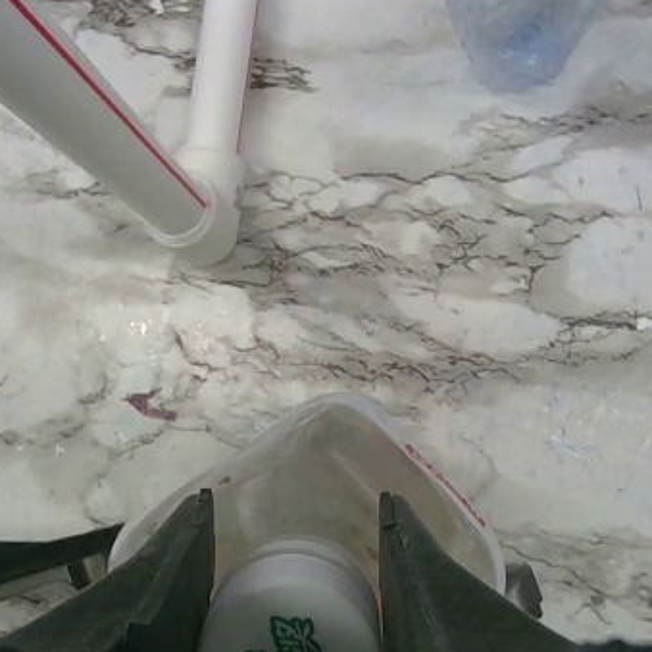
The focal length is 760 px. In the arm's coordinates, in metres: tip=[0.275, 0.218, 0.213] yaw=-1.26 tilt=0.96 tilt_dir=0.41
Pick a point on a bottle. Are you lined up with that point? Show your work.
Bottle: pixel (524, 6)
Spot straight below the gripper: (319, 512)
Error right in the picture ≈ 0.059 m
Error up in the picture ≈ 0.177 m
Picture right, in the arm's axes = (cos(yaw), sin(yaw)) = (cos(-1.26), sin(-1.26)) = (0.306, -0.952)
Picture up, in the arm's axes = (-sin(yaw), cos(yaw)) = (0.952, 0.306)
Move = error right × picture right + error up × picture up = 0.059 × (0.306, -0.952) + 0.177 × (0.952, 0.306) = (0.187, -0.002) m
Target = tip + move = (0.275, 0.218) + (0.187, -0.002) = (0.462, 0.216) m
Length of the move = √(0.187² + (-0.002)²) = 0.187 m
Lined up (within 0.02 m)? 0.187 ≥ 0.02, so no
